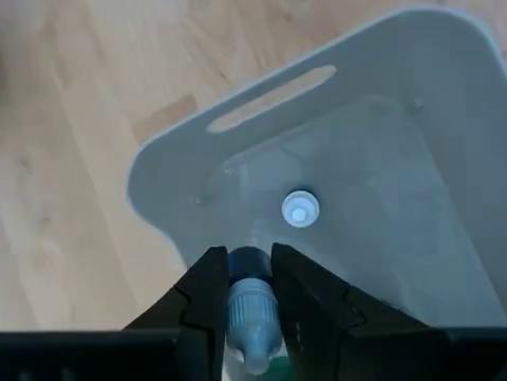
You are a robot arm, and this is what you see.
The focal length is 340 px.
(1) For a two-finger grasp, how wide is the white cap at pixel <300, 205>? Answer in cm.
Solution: 1.7 centimeters
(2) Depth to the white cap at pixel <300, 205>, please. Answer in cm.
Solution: 15.5 centimeters
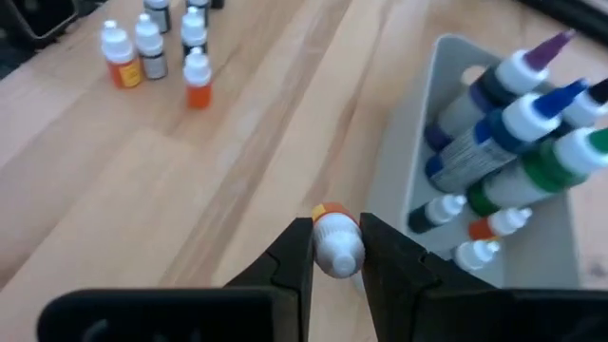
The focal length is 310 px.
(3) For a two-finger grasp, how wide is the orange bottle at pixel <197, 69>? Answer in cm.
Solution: 1.7 centimeters
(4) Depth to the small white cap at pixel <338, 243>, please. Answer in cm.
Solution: 8.9 centimeters
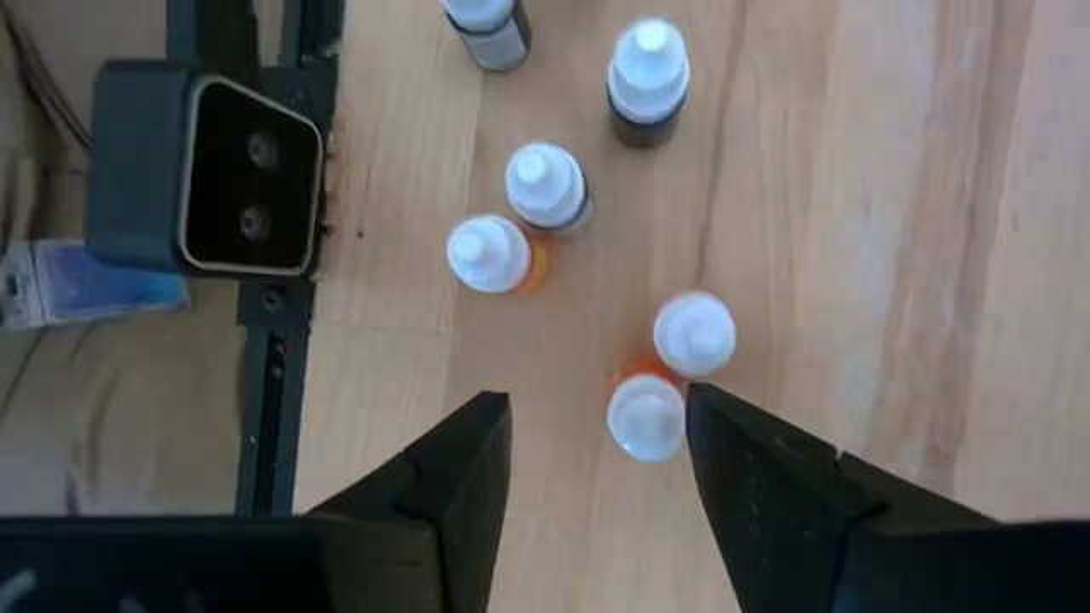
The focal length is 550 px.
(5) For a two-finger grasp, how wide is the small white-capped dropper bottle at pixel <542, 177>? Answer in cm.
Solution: 1.8 centimeters
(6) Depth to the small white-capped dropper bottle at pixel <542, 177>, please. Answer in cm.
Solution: 11.4 centimeters
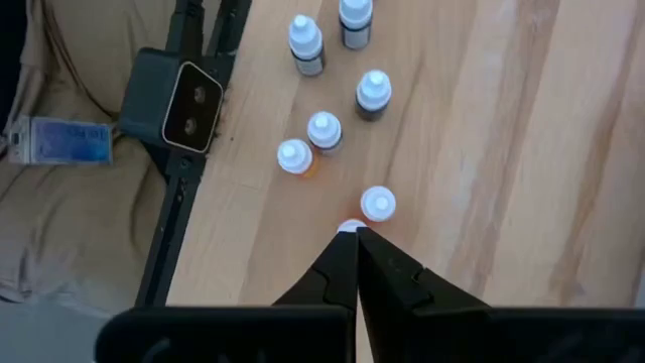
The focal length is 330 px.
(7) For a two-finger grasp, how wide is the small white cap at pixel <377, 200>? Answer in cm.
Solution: 1.7 centimeters
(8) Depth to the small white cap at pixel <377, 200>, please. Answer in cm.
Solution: 15.6 centimeters
